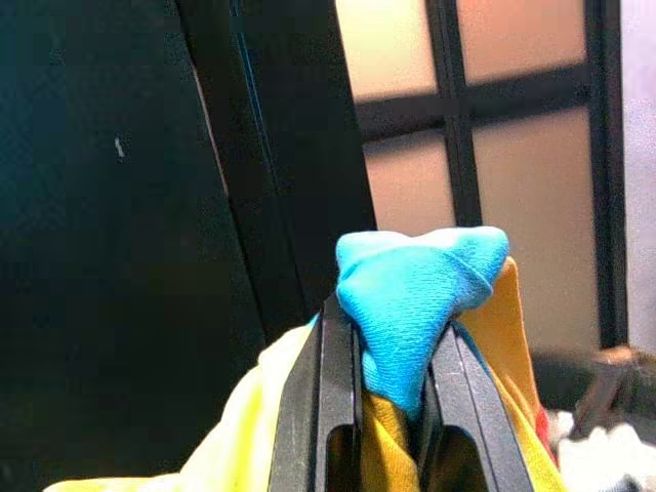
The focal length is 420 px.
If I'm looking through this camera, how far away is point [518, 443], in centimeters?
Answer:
6.4
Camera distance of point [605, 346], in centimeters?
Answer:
89.0
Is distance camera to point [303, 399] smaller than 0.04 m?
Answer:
Nope.
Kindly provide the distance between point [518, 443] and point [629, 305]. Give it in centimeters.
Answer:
102.2
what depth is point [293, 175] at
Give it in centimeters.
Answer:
33.3
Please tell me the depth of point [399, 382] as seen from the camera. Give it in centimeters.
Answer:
7.4
